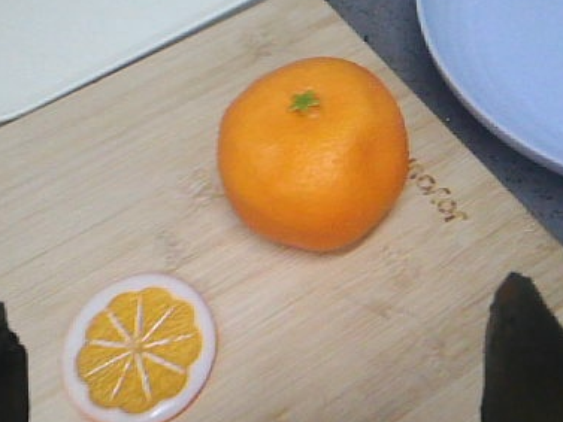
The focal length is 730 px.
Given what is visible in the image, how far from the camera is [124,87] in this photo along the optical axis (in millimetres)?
344

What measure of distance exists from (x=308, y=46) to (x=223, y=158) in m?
0.102

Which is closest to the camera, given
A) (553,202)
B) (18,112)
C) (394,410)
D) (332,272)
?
(394,410)

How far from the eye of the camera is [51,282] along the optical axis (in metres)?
0.293

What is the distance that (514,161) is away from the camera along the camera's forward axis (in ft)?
1.078

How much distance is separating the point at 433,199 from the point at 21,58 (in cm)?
21.8

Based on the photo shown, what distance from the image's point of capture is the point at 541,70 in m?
0.343

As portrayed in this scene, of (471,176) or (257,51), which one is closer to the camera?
(471,176)

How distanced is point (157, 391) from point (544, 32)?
0.246m

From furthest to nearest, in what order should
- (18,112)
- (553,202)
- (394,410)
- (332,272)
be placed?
(18,112), (553,202), (332,272), (394,410)

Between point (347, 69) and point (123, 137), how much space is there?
111 mm

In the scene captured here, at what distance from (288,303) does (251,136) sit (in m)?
0.067

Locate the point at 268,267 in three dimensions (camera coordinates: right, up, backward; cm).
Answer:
(-0.5, -2.3, -29.4)

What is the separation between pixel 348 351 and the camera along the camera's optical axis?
27.5 cm

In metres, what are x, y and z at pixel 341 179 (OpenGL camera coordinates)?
(0.021, 0.011, -0.260)

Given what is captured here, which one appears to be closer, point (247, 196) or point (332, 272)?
point (247, 196)

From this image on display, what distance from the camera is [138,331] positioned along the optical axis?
27.8cm

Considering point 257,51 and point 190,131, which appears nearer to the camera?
point 190,131

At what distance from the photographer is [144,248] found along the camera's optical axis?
30.0 centimetres

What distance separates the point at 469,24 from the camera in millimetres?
363

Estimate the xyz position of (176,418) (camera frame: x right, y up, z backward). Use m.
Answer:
(-0.038, -0.074, -0.264)

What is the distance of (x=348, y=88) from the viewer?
0.270 m

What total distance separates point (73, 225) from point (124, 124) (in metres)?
0.055
